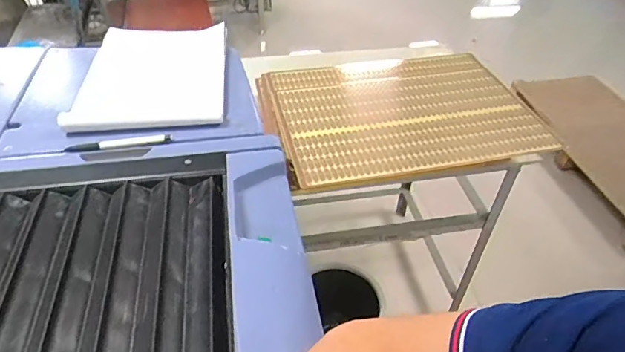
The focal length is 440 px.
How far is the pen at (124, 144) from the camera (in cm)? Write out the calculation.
Opposite edges: (64, 149), (171, 138)
Physical span across the line of sight ≈ 14.5 cm
Span in the image = √((171 − 64)² + (149 − 138)²) = 108 px
Depth = focal length × physical span ÷ span in the image = 440 × 14.5 ÷ 108 = 59.1 cm
